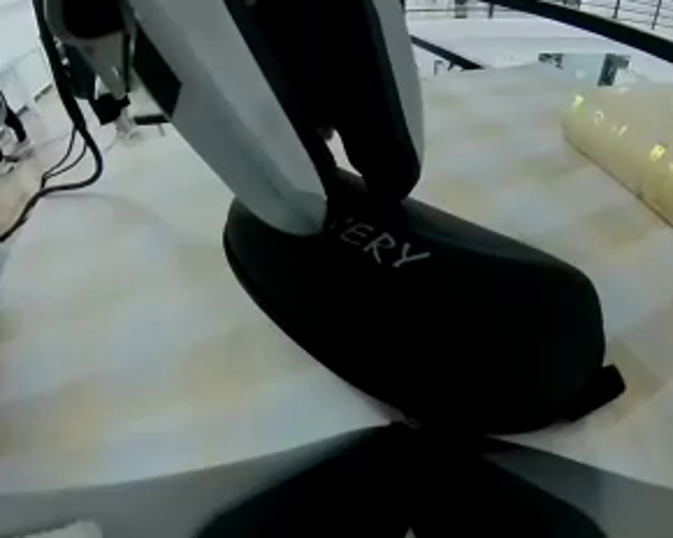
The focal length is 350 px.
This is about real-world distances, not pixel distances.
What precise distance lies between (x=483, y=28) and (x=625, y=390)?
4.361m

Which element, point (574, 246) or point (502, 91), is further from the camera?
point (502, 91)

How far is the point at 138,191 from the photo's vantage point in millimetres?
254

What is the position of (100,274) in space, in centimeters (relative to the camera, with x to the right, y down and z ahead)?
(-13.9, 0.4, 19.7)

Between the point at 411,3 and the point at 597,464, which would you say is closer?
the point at 597,464

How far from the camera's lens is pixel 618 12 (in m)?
2.941

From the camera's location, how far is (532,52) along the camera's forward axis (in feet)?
10.322

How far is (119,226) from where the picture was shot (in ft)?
0.744

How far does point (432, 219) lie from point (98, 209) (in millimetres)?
252

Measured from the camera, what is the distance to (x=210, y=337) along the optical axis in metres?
0.155

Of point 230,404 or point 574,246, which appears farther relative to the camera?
point 574,246

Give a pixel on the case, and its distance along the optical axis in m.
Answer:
[430,286], 0.091 m

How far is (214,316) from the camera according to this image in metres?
0.163

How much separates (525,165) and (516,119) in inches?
3.23

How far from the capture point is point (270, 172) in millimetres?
83

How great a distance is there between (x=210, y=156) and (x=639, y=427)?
0.163m

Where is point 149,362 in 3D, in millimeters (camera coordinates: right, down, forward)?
(-83, 41, 151)

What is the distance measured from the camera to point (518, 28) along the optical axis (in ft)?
10.258
